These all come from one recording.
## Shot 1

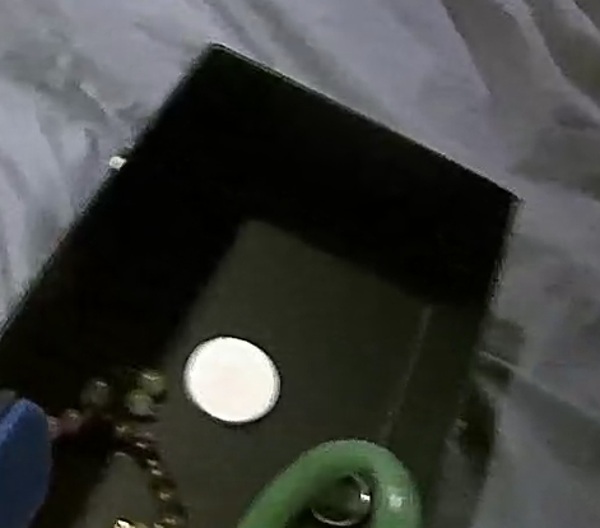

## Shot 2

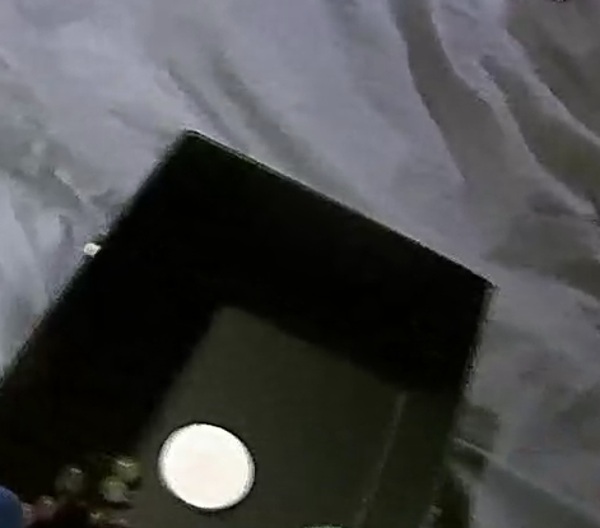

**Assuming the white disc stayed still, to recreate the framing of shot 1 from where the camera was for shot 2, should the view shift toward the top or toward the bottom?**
toward the bottom

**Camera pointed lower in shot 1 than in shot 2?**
yes

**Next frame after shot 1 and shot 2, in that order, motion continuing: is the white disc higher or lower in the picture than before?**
lower

